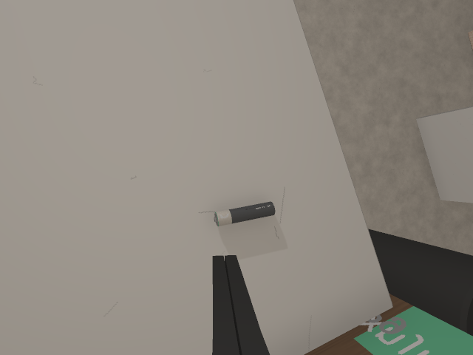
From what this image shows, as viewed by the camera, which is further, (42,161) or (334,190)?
(334,190)

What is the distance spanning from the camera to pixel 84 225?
0.596 feet

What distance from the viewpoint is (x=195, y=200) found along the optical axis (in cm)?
20.3

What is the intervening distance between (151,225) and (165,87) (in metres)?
0.099

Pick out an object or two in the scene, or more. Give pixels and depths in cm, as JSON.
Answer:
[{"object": "battery", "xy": [244, 213], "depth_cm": 20.3}]

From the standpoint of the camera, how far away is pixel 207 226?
0.677ft

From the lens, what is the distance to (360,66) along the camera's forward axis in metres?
1.337

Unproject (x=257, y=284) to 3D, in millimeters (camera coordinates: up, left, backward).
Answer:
(-82, -15, -218)

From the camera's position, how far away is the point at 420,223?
144.0cm

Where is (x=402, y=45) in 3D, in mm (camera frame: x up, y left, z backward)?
(616, -768, -1400)

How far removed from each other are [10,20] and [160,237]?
0.174 m

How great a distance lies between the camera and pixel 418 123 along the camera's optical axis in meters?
1.418

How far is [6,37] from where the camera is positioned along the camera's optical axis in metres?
0.167

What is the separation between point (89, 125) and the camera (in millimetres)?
182

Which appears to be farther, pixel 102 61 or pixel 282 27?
pixel 282 27

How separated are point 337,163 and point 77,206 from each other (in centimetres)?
20.0

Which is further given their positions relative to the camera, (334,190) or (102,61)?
(334,190)

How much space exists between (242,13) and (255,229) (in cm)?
16.3
